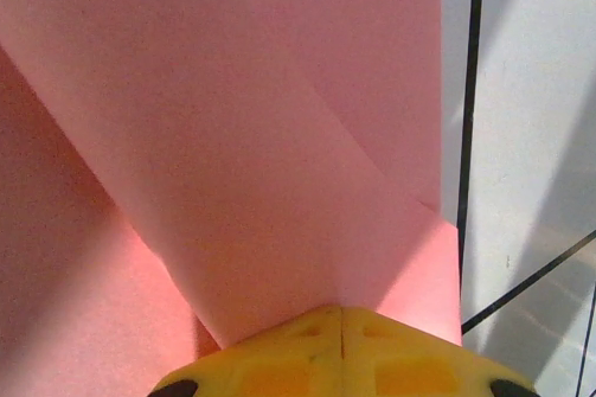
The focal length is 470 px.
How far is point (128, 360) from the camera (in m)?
0.07
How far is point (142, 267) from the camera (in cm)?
6.6
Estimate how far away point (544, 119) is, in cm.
13.1
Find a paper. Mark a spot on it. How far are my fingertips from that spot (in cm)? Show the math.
Where the fingertips would meet: pixel (335, 331), depth ~ 9.4 cm
Paper: pixel (271, 217), depth ~ 7.5 cm
Ahead = object depth - fingertip depth = 7.5 - 9.4 = -1.9 cm
Right of the fingertips ~ -1.0 cm
Down from the fingertips ~ -2.5 cm
Straight-line distance = sqrt(ahead**2 + right**2 + down**2) = sqrt((-1.9)**2 + (-1.0)**2 + (-2.5)**2) = 3.3 cm
